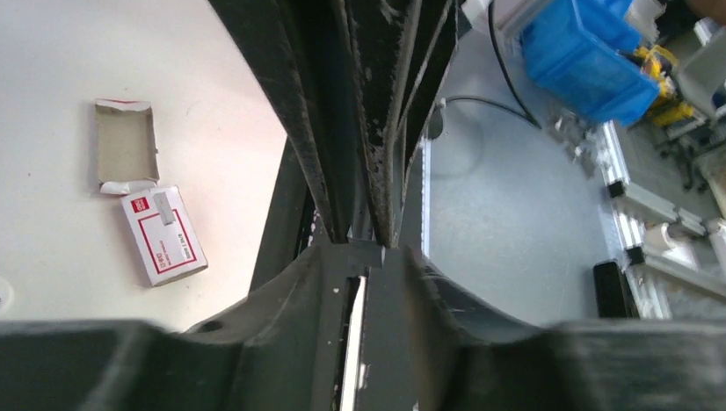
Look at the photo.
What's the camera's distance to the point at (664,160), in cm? 307.8 cm
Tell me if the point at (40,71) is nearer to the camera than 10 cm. no
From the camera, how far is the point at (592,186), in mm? 624 mm
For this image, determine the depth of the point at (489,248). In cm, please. 44.2 cm
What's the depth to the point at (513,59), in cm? 67.5 cm
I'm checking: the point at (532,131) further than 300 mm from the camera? yes
